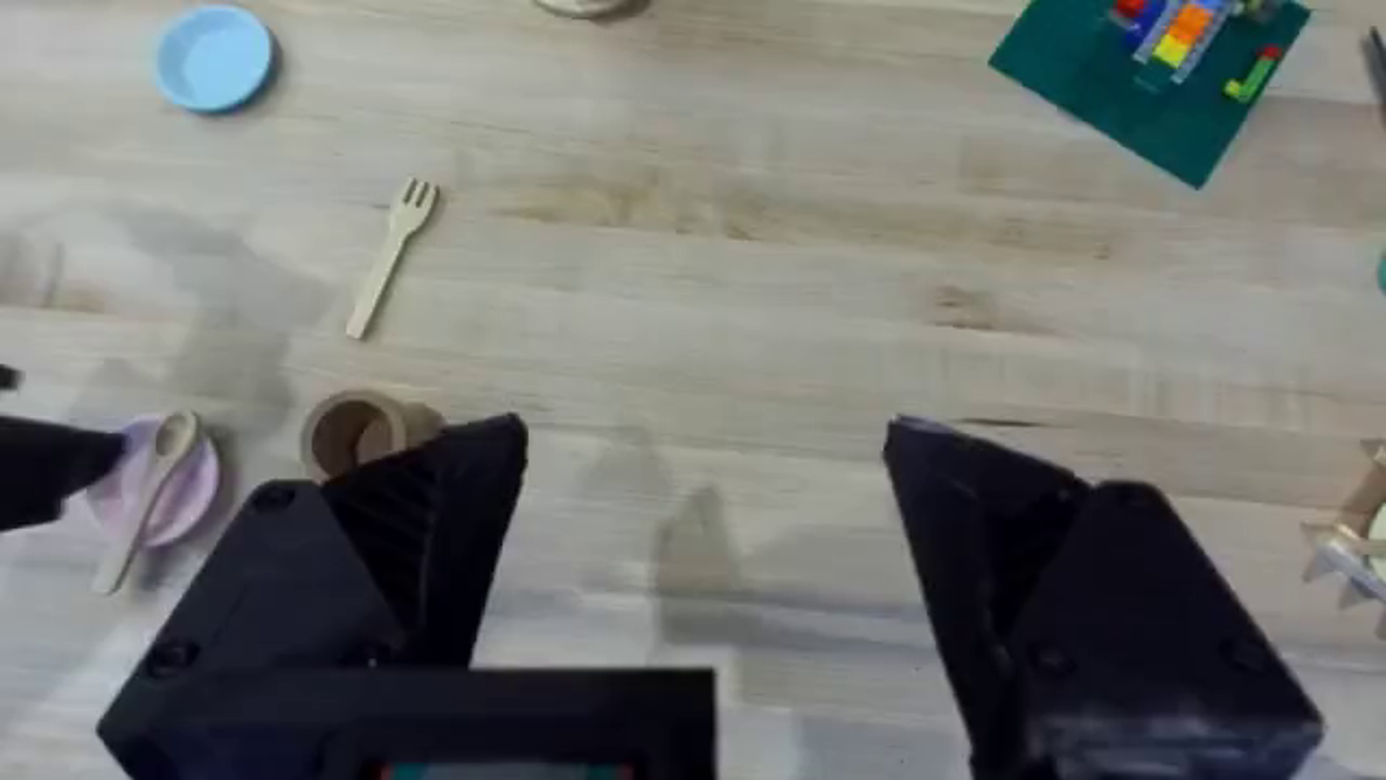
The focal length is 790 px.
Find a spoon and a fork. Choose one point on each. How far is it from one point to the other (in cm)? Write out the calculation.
Spoon: pixel (180, 430), depth ≈ 47.0 cm
Fork: pixel (416, 202), depth ≈ 51.4 cm
Offset across the image ≈ 19.1 cm
Depth offset = 51.4 − 47.0 = 4.4 cm
Distance = √(offset across the image² + depth offset²) = √(19.1² + 4.4²) = 19.6 cm
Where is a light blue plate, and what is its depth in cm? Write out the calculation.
Location: (213, 66)
Edges: (157, 59), (271, 59)
Apparent size = 271 − 157 = 114 px
True size ≈ 7.8 cm
Distance = focal length × true size ÷ apparent size = 790 × 7.8 ÷ 114 = 54.1 cm
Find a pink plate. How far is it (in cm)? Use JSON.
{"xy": [189, 490], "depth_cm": 46.9}
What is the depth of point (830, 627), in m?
0.46
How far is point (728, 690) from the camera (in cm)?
44.9
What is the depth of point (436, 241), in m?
0.51
